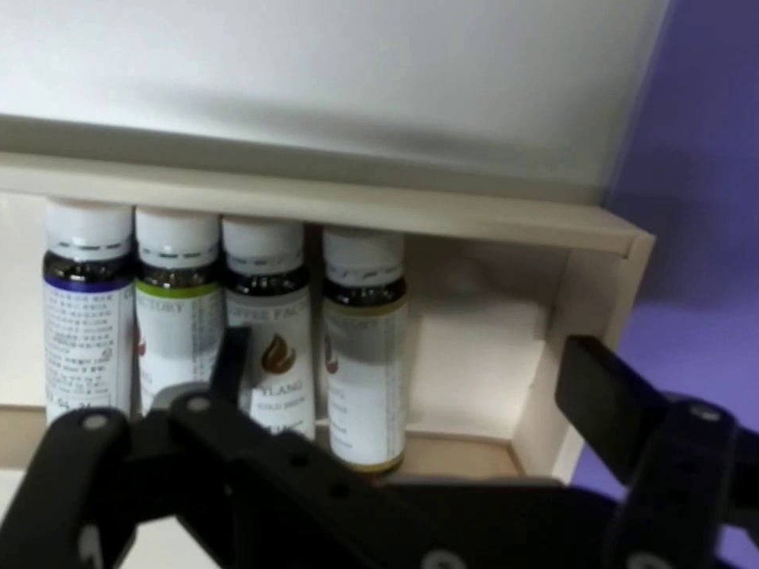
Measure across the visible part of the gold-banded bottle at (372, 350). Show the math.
Physical size ~ 2.4 cm
Opposite edges: (322, 350), (405, 350)
Size in the image = 405 - 322 = 83 px
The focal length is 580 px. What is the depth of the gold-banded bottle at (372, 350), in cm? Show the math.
Distance from the camera = focal length * physical size / size in the image = 580 * 2.4 / 83 = 16.8 cm
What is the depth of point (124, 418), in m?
0.109
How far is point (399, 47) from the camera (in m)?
0.155
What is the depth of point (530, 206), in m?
0.163
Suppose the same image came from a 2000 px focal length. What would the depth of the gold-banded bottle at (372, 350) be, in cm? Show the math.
Distance from the camera = focal length * physical size / size in the image = 2000 * 2.4 / 83 = 57.8 cm
